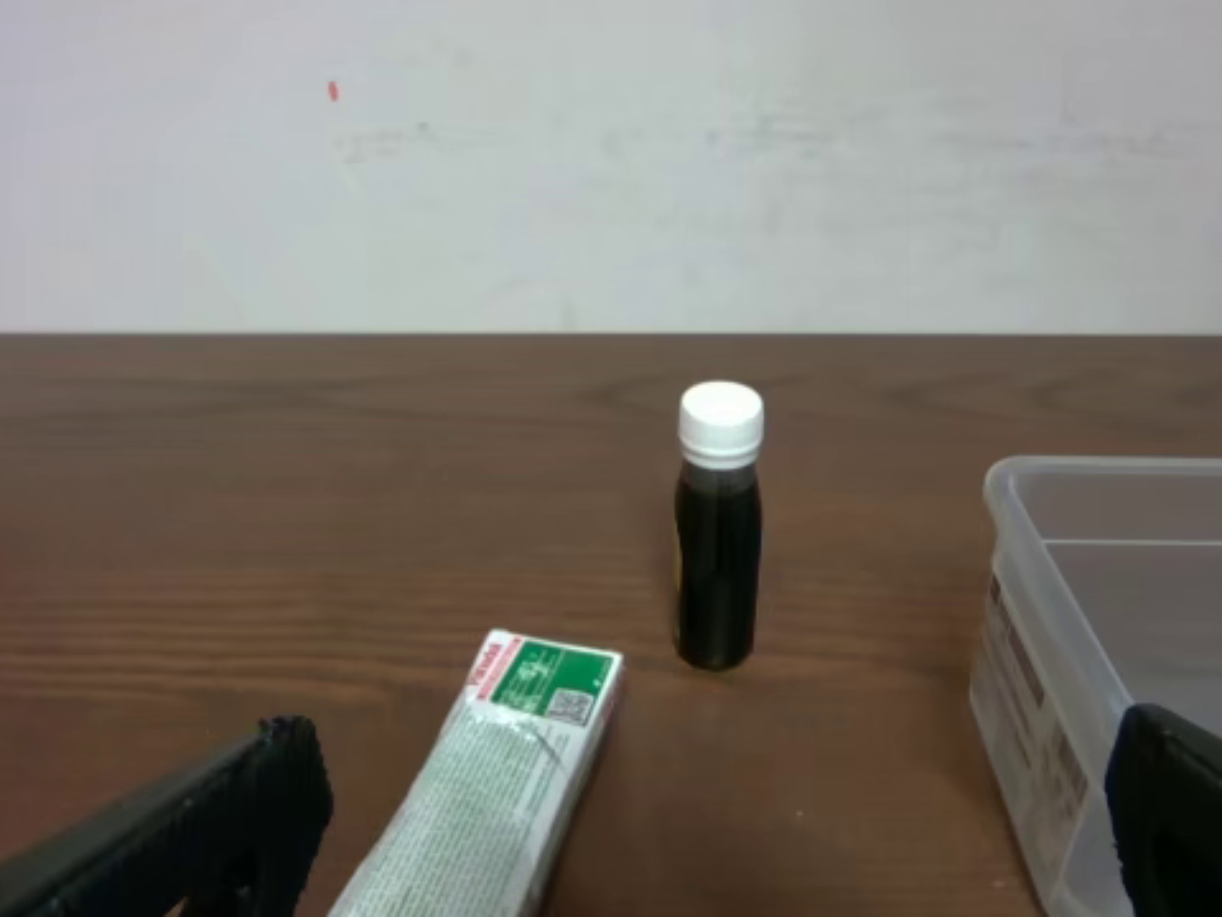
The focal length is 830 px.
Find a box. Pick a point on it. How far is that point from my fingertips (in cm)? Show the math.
Where the fingertips would meet: pixel (690, 753), depth: about 9.5 cm
Box: pixel (464, 854), depth: about 23.3 cm
Ahead = object depth - fingertip depth = 23.3 - 9.5 = 13.8 cm
Right of the fingertips: about -6.5 cm
Down from the fingertips: about 7.8 cm
Straight-line distance = sqrt(ahead^2 + right^2 + down^2) = sqrt(13.8^2 + (-6.5)^2 + 7.8^2) = 17.1 cm
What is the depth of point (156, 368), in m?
0.55
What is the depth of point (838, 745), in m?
0.30
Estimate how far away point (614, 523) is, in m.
0.42
